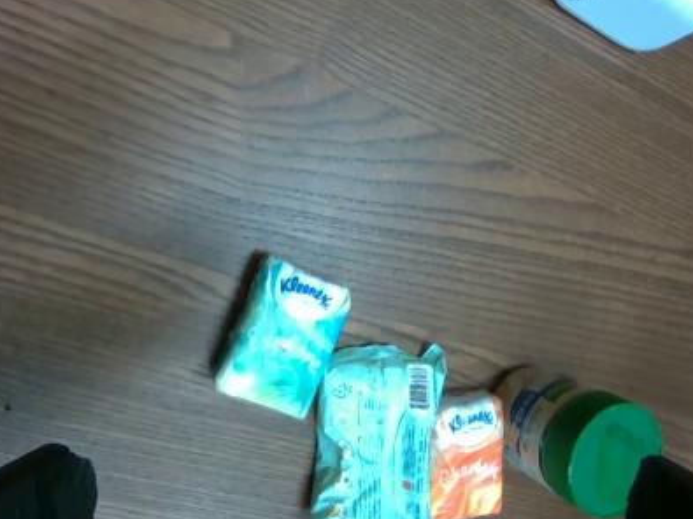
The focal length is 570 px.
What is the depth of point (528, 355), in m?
0.385
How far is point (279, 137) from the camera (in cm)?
31.4
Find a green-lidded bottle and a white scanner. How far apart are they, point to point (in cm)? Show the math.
Green-lidded bottle: pixel (581, 433), depth ≈ 30.1 cm
White scanner: pixel (646, 2), depth ≈ 33.3 cm
Offset across the image ≈ 25.1 cm
Depth offset = 33.3 - 30.1 = 3.2 cm
Distance = sqrt(offset across the image^2 + depth offset^2) = sqrt(25.1^2 + 3.2^2) = 25.3 cm
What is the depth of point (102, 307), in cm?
29.2
